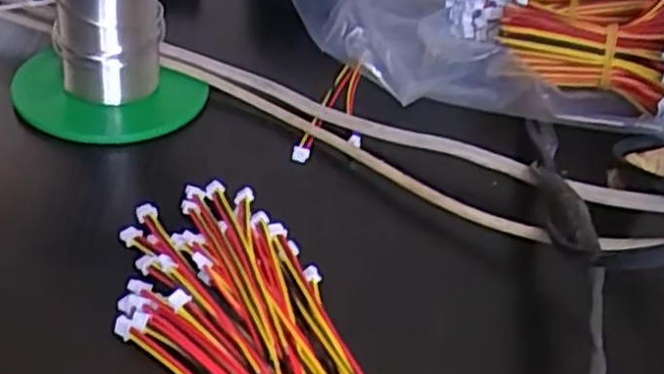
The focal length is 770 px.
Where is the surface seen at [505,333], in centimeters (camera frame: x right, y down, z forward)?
(6.0, 5.0, 26.4)

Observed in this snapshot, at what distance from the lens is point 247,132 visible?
28.7 cm

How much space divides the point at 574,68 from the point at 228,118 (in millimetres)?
135

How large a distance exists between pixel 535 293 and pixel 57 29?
0.18 m

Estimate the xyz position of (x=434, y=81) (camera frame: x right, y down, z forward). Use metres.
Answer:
(0.041, -0.042, 0.304)

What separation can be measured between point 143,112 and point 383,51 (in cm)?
9.4

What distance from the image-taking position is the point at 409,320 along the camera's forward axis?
0.921 feet

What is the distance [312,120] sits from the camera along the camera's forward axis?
0.919 ft

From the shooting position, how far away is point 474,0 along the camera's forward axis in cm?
31.7

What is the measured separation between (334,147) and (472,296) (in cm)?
7.0

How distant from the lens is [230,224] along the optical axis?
0.23 meters

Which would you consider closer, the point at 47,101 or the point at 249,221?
the point at 249,221

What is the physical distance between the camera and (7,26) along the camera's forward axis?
0.993 feet

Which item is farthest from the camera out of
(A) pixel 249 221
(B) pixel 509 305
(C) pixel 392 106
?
(C) pixel 392 106

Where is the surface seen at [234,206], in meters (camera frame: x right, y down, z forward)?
(-0.030, 0.006, 0.237)

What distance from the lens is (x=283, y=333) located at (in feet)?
0.65

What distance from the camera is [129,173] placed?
0.27 m

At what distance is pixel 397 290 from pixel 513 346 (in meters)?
0.04

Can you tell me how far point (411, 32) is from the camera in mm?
318

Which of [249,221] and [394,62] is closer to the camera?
[249,221]

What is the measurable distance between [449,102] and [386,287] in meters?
0.08

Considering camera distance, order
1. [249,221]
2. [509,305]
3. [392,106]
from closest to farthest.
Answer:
[249,221] < [509,305] < [392,106]

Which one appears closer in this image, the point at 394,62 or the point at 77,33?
the point at 77,33
